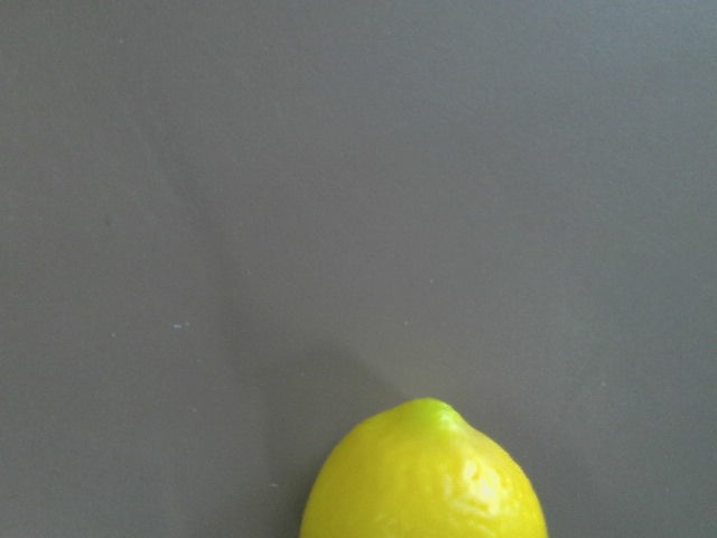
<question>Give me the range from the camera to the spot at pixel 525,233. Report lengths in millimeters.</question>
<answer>177 mm</answer>
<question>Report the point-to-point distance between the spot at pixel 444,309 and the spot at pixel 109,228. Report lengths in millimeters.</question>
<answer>106 mm</answer>
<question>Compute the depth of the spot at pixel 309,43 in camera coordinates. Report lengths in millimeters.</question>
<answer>156 mm</answer>
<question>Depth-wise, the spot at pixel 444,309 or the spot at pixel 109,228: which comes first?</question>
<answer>the spot at pixel 109,228</answer>
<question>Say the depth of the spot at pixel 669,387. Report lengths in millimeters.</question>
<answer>196 mm</answer>
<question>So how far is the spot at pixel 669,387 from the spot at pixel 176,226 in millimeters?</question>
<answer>185 mm</answer>
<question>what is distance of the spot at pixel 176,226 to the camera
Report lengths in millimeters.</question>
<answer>153 mm</answer>
